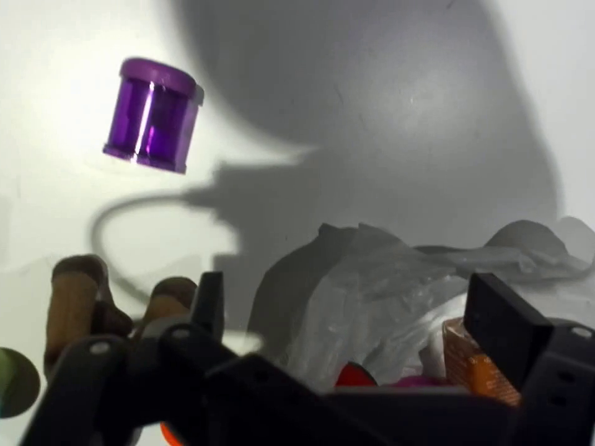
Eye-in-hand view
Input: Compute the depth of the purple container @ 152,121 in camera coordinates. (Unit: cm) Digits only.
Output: 26
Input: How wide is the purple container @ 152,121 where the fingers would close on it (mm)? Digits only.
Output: 50
